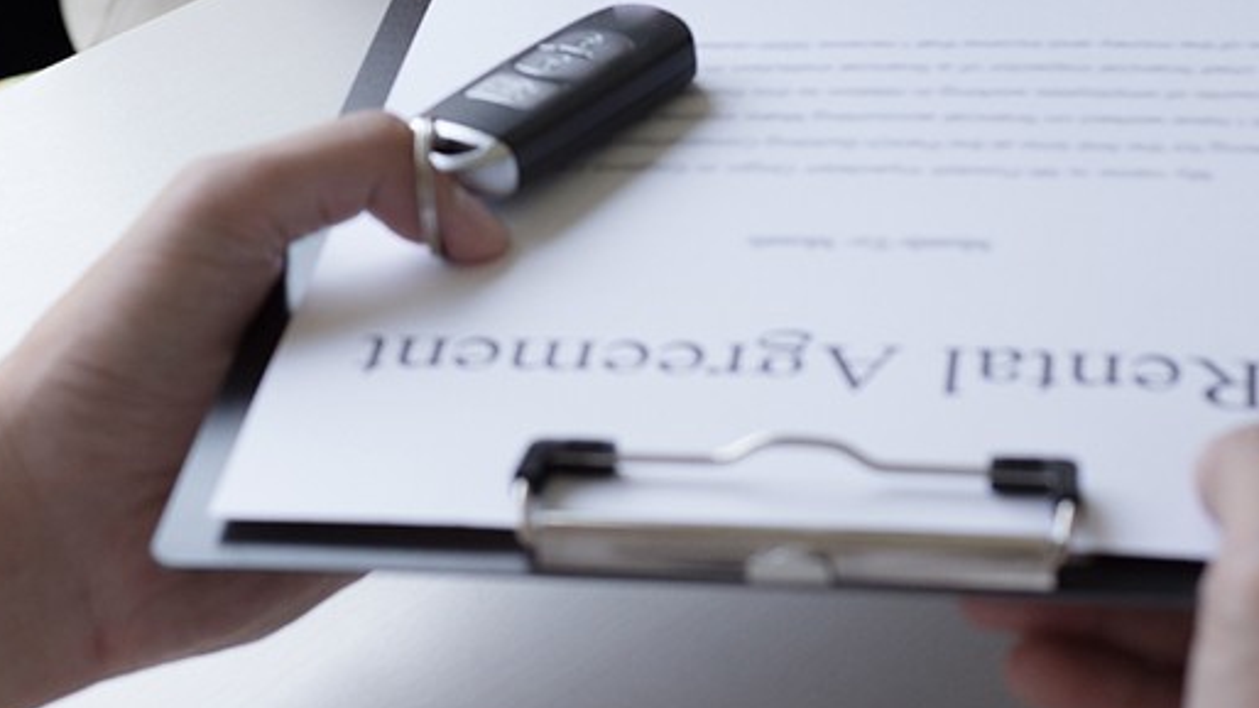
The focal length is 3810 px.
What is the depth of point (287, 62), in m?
0.921
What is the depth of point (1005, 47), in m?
0.777
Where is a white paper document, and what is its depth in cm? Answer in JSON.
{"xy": [914, 175], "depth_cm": 74.1}
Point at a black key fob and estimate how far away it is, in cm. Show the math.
Location: (559, 99)
Opposite edges: (432, 165), (687, 28)
Apparent size = √((687 - 432)² + (165 - 28)²) = 289 px
Physical size ≈ 5.8 cm
Distance from the camera = focal length · physical size / apparent size = 3810 · 5.8 / 289 = 76.5 cm
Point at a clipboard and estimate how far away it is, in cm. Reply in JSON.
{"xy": [826, 469], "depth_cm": 66.7}
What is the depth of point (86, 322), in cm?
73.2
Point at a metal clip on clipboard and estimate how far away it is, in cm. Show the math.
Location: (775, 523)
Opposite edges: (518, 508), (1076, 523)
Apparent size = √((1076 - 518)² + (523 - 508)²) = 558 px
Physical size ≈ 9.6 cm
Distance from the camera = focal length · physical size / apparent size = 3810 · 9.6 / 558 = 65.5 cm
